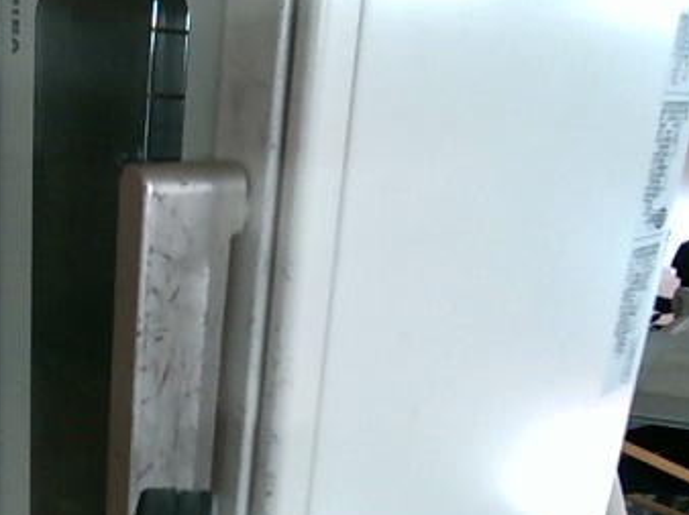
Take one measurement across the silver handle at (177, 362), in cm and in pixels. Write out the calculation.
True size ≈ 2.5 cm
Edges: (113, 359), (218, 364)
Size in the image = √((218 − 113)² + (364 − 359)²) = 105 px
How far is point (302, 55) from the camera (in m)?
0.16
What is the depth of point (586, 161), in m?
0.24
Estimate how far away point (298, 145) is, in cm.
16.5
